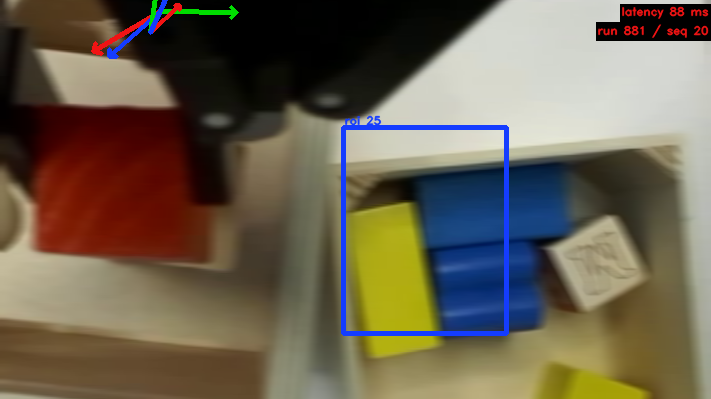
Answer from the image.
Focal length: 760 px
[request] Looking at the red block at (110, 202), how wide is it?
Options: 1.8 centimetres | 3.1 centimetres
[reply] 3.1 centimetres
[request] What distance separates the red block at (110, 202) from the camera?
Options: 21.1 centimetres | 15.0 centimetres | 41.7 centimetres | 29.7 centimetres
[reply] 15.0 centimetres
